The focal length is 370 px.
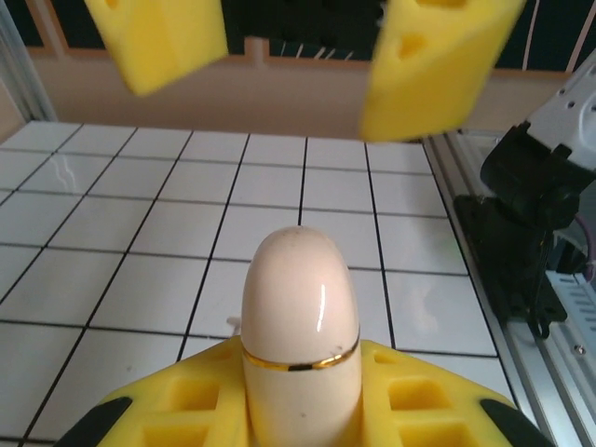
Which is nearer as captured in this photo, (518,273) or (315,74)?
(518,273)

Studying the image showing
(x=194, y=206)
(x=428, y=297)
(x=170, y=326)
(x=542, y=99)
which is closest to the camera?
(x=170, y=326)

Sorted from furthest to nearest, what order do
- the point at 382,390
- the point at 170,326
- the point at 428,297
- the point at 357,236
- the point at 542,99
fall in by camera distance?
the point at 542,99 → the point at 357,236 → the point at 428,297 → the point at 170,326 → the point at 382,390

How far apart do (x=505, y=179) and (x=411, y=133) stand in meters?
0.331

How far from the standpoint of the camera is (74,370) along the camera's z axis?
1.070 feet

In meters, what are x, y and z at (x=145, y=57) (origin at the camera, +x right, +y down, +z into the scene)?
(-0.037, -0.041, 0.089)

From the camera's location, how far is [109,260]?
0.422 metres

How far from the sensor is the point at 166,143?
61.2cm

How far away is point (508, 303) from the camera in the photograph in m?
0.383

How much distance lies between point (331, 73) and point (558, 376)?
53.1 centimetres

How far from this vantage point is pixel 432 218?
0.491 metres

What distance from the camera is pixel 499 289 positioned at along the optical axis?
39.7 cm

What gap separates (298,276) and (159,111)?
722 millimetres

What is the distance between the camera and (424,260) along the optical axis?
435 mm

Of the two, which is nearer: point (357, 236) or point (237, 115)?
point (357, 236)

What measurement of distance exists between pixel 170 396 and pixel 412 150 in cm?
61.4

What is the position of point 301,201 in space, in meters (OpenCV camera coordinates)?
(0.007, -0.033, 0.511)

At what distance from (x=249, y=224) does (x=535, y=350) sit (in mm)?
338

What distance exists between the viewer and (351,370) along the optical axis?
0.062 m

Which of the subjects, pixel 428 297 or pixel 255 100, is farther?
pixel 255 100

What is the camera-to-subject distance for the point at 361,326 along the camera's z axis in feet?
1.206

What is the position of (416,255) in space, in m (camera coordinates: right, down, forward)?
(0.145, 0.036, 0.441)

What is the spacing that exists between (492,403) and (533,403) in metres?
0.331
